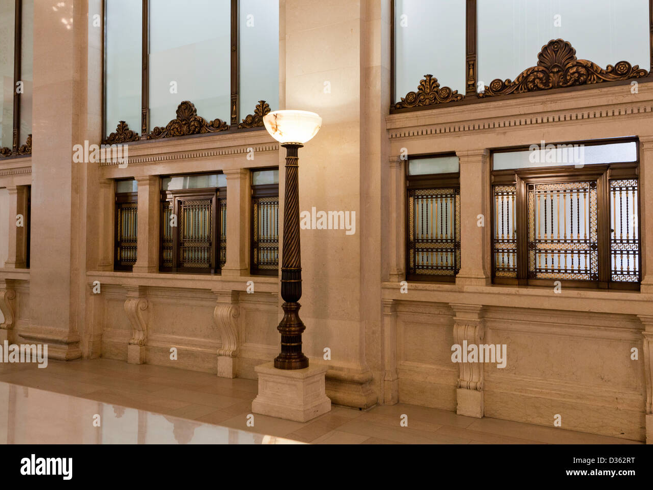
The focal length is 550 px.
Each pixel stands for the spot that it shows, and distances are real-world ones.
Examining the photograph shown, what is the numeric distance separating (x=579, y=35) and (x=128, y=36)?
654 centimetres

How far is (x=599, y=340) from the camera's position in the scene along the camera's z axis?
17.3ft

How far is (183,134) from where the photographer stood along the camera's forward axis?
313 inches

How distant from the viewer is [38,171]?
8.74 metres

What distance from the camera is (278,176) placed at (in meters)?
7.10

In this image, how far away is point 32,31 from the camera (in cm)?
953

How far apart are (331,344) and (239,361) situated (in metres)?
1.80

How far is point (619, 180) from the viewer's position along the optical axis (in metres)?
5.29

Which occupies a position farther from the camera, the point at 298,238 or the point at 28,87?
the point at 28,87

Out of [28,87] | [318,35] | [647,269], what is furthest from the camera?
[28,87]

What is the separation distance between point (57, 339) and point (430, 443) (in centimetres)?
613

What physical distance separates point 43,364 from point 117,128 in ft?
12.2

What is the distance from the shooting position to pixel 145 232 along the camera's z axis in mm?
8162

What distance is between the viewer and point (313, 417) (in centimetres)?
556

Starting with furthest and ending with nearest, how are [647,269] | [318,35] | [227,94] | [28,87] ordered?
[28,87] > [227,94] > [318,35] > [647,269]

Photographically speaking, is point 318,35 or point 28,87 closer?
point 318,35

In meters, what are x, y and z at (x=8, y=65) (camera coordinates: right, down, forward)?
(-5.58, -3.16, 9.72)

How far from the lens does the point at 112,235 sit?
879 centimetres

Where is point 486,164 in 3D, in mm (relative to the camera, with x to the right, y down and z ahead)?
(1707, -853, 5875)

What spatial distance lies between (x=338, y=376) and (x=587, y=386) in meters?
2.47

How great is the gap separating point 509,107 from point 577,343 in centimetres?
244

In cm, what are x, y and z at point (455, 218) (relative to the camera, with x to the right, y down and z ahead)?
(141, -29, 607)

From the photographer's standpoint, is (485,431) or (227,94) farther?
(227,94)
